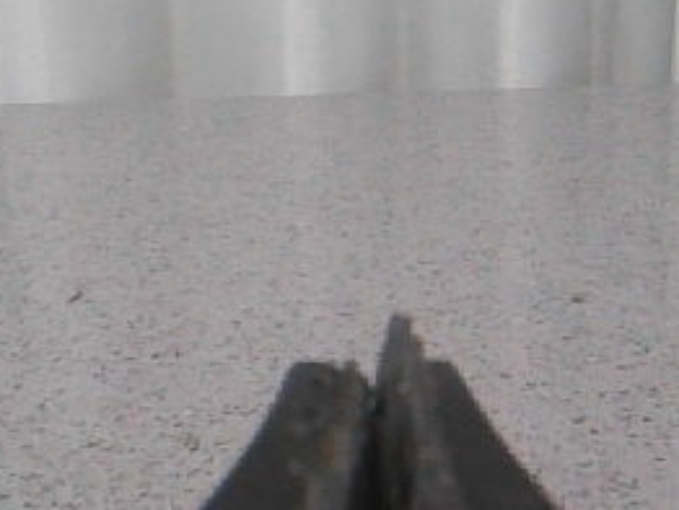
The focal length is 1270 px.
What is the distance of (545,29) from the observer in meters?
0.761

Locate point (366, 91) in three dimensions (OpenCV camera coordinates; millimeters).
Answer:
(17, -100, 773)

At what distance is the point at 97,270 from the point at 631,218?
220 millimetres

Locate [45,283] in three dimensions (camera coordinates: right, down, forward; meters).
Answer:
(-0.111, 0.010, 0.486)

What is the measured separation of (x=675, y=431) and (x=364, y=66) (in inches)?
17.64

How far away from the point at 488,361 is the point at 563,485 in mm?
77

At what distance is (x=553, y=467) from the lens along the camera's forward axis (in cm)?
34.5

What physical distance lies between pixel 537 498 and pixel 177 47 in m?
0.705

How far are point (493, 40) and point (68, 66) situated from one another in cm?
25.8

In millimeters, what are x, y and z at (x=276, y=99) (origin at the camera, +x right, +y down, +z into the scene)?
(-38, -94, 761)

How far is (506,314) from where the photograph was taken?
0.442 m

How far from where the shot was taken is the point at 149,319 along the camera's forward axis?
1.475 ft

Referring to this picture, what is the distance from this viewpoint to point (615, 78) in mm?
784

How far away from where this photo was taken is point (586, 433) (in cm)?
36.0

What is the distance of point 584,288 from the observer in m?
0.462

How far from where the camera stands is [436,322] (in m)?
0.438

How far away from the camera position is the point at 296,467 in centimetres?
9.9
